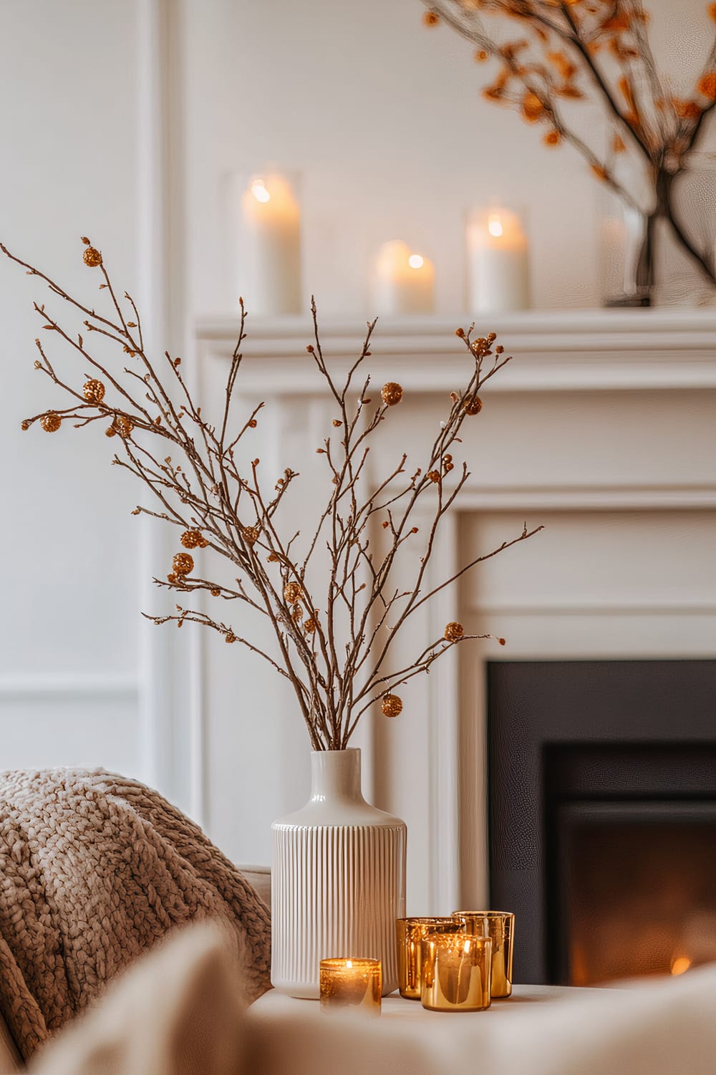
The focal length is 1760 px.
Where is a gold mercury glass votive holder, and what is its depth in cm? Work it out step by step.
Pixel: (500, 944)
Endpoints: (482, 911), (510, 995)
Size in the image = √((510 - 482)² + (995 - 911)²) = 89 px
Physical size ≈ 8.0 cm
Distance = focal length · physical size / size in the image = 1760 · 8.0 / 89 = 158.2 cm
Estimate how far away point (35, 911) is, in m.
1.42
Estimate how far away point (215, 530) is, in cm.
165.6
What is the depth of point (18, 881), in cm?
142.0
